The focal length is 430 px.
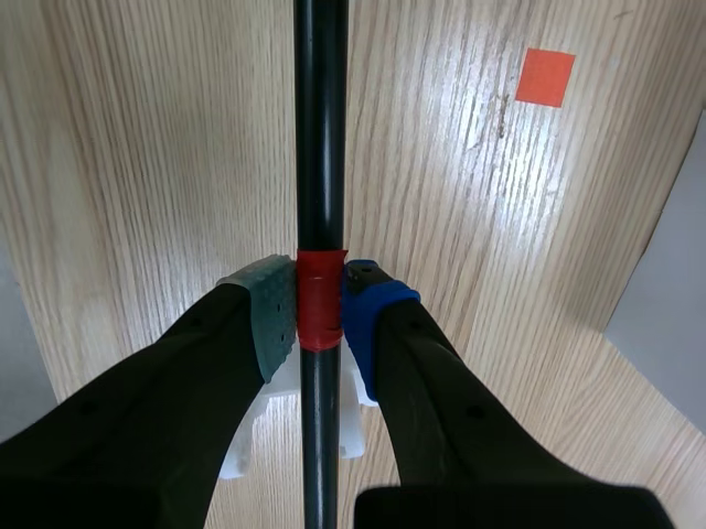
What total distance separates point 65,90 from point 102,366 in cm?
12.3

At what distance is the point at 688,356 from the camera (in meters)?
0.177

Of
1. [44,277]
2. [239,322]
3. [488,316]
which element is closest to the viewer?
[239,322]

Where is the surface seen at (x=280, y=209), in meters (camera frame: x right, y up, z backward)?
(-0.032, 0.021, -0.174)

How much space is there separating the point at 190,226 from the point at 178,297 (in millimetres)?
35

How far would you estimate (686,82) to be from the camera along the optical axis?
6.56 inches

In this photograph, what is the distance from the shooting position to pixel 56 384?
20.1 cm

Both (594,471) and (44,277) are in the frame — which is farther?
(594,471)

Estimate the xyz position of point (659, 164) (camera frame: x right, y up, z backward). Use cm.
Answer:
(12.8, 4.2, -18.3)

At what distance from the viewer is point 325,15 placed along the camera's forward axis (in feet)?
0.308

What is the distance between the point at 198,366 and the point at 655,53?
19.0cm

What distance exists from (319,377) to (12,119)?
138 mm

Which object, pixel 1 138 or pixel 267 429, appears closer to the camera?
pixel 1 138

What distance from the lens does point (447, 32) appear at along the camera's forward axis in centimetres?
14.9

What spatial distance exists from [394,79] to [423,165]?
3.5 cm

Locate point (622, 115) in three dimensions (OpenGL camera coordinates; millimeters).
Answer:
(105, 59, -170)

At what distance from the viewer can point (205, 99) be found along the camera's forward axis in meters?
0.151

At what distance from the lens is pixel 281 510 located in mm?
269

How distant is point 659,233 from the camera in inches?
7.68

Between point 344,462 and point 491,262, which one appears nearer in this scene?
point 491,262

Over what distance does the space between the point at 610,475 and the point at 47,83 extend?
14.70 inches

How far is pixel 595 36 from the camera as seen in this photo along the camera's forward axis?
15.5cm

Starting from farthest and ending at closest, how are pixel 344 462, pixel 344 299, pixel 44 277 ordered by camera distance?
1. pixel 344 462
2. pixel 44 277
3. pixel 344 299
